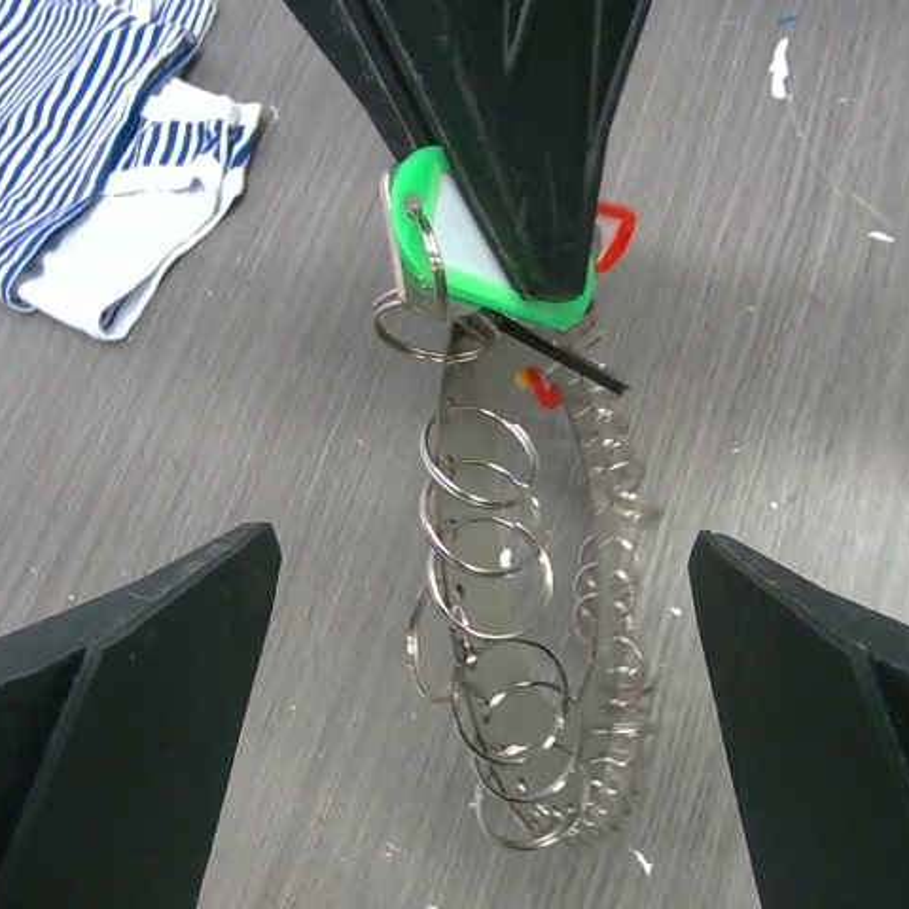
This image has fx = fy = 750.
Would you say the striped cloth at (x=27, y=114) is left or right of the gripper?
=> Left.
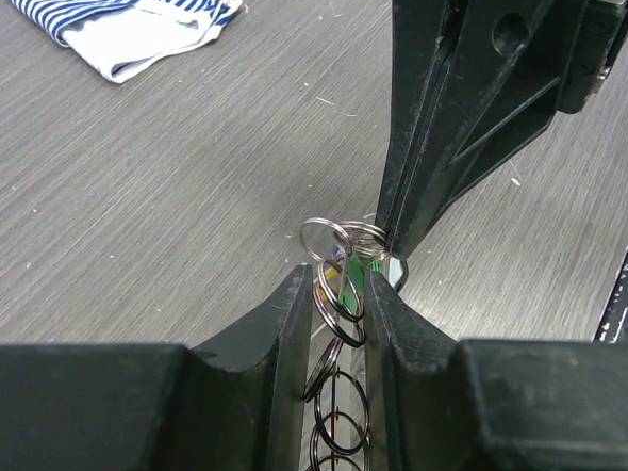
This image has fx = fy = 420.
Would you say the striped cloth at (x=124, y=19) is left or right of the gripper?
=> Left.
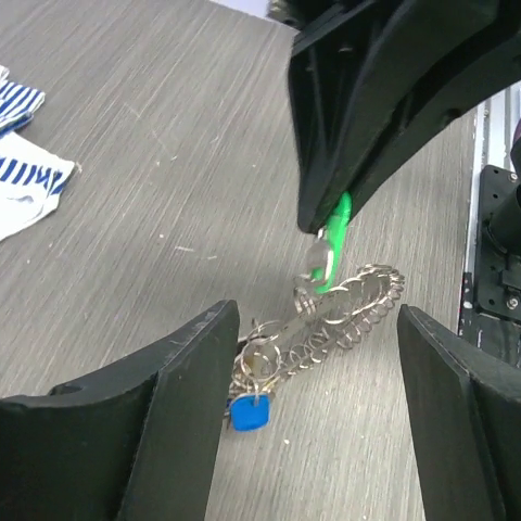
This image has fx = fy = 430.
Would you say the striped cloth at (x=22, y=179) is left or right of the gripper?
=> Left.
